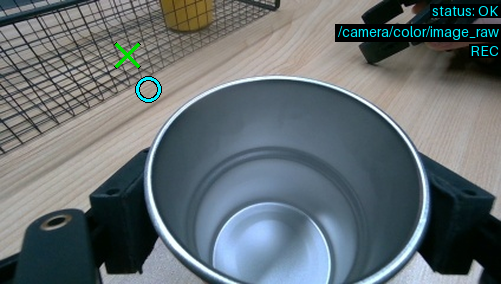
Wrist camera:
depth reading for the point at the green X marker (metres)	0.278
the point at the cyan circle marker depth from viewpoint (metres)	0.237
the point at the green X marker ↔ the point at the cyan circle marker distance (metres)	0.072
